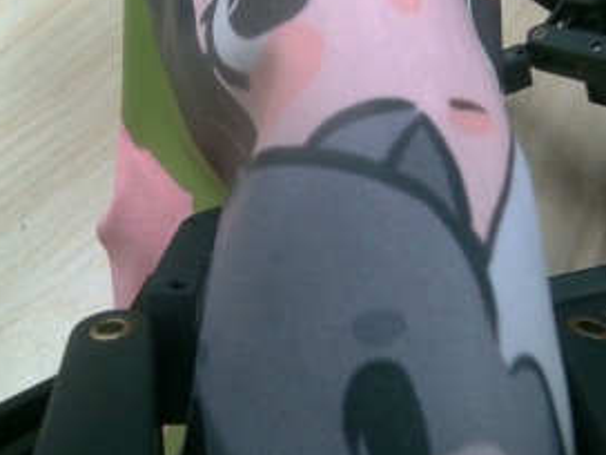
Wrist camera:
Query: In three-dimensional space, how far apart are the point at column 571, row 45 and the point at column 14, row 175?
Result: approx. 21.9 centimetres
Query: Please compute the straight-line distance between the point at column 560, row 197 and the point at column 562, row 83.
Result: approx. 8.1 centimetres
Query: Which has more distance from the camera: the point at column 584, row 30 or the point at column 108, row 411?
Result: the point at column 584, row 30
Query: From the camera's point of view, is the point at column 562, row 83 or the point at column 14, row 175 farther away?
Result: the point at column 562, row 83
